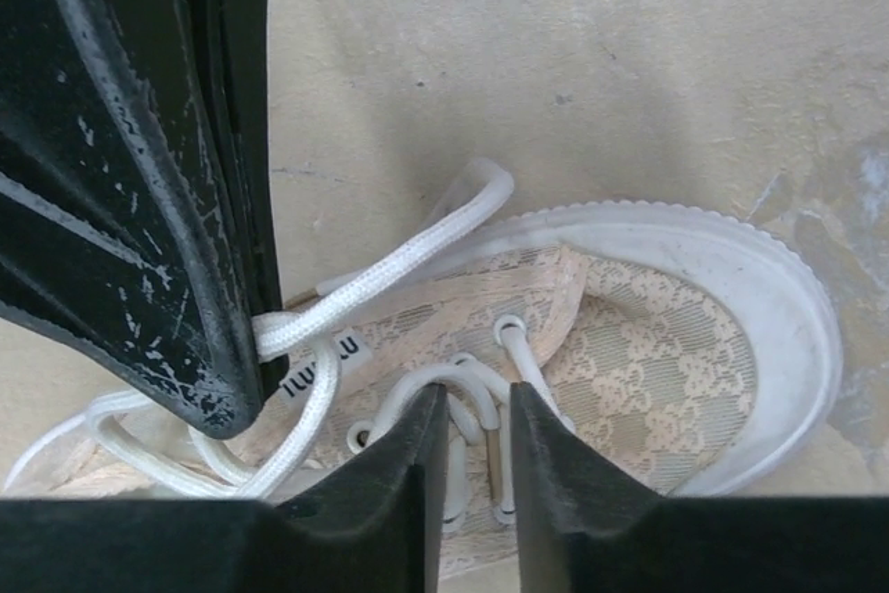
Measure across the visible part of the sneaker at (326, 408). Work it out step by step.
Real size ~ 20.0 cm
Endpoints: (43, 494), (804, 265)
Apparent size = sqrt((804 - 43)**2 + (494 - 265)**2) = 795 px
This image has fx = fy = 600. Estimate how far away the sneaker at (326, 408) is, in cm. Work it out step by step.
Distance from the camera = focal length * real size / apparent size = 600 * 20.0 / 795 = 15.1 cm
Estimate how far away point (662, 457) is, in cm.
16.0
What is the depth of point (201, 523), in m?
0.034
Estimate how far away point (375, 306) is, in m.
0.159
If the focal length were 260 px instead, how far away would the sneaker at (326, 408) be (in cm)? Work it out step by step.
Distance from the camera = focal length * real size / apparent size = 260 * 20.0 / 795 = 6.5 cm
